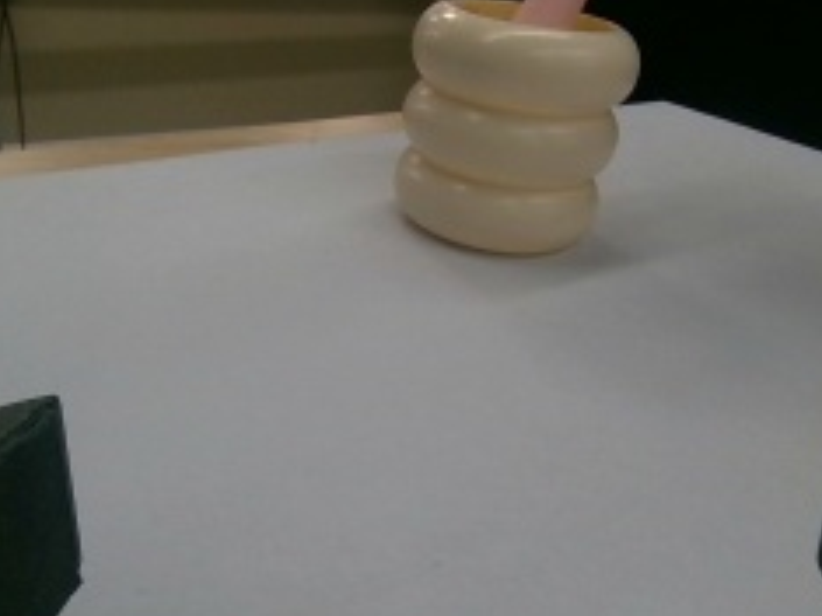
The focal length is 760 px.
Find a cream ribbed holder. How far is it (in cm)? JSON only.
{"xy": [508, 106], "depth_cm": 32.4}
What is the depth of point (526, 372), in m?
0.284
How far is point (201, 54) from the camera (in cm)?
151.6
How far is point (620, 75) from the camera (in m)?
0.329
